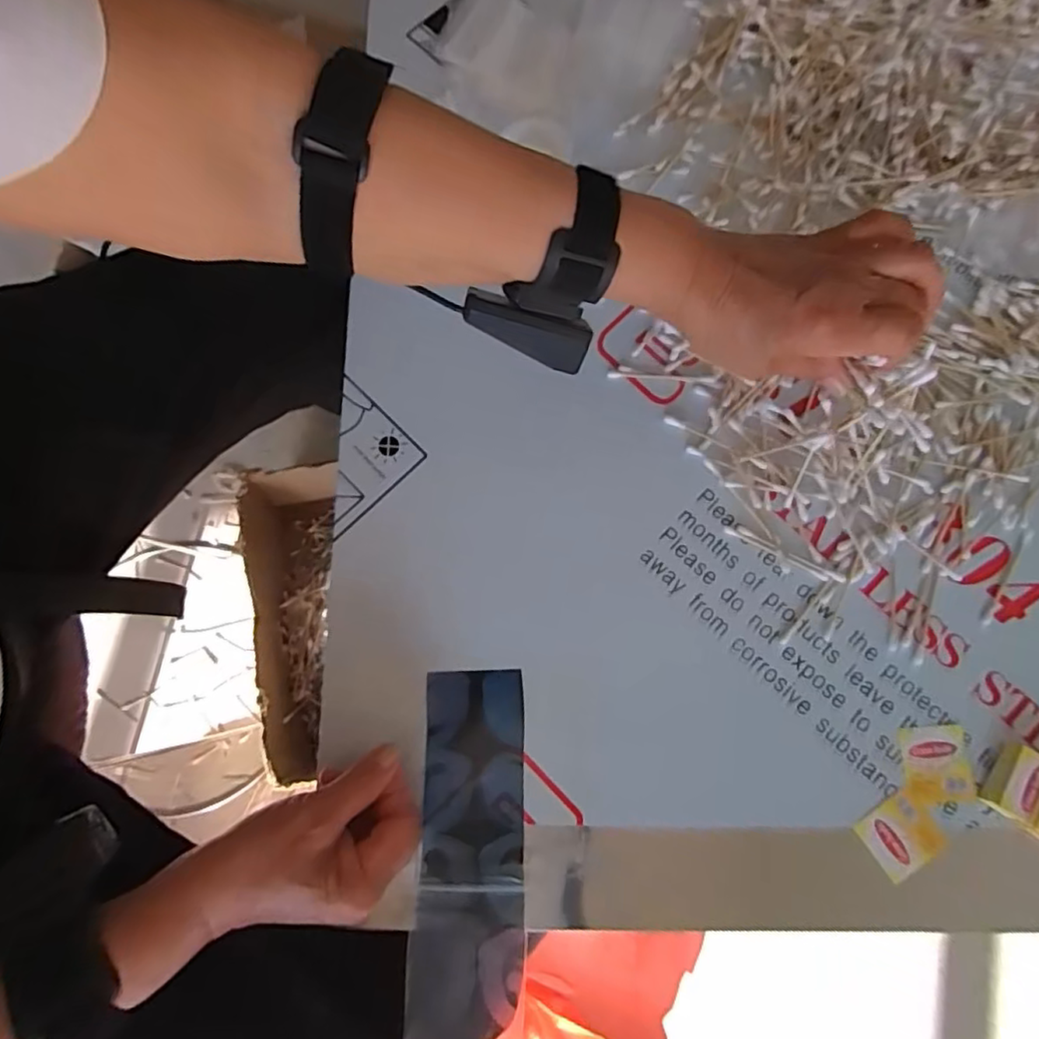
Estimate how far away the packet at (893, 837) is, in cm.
36.8
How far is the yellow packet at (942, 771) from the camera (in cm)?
37.7
